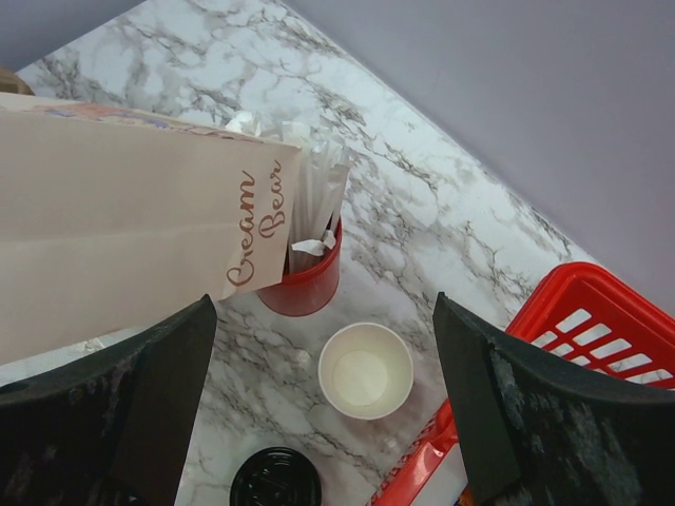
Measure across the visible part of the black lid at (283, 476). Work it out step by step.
Actual span ≈ 8.4 cm
Endpoints: (235, 476), (319, 476)
Apparent span = 319 - 235 = 84 px
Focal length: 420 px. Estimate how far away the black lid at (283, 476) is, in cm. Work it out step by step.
Distance = focal length * actual span / apparent span = 420 * 8.4 / 84 = 42.0 cm
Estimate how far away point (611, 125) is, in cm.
41.6
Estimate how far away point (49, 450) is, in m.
0.065
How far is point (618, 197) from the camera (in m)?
0.462
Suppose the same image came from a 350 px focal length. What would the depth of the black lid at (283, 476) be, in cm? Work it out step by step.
Distance = focal length * actual span / apparent span = 350 * 8.4 / 84 = 35.0 cm
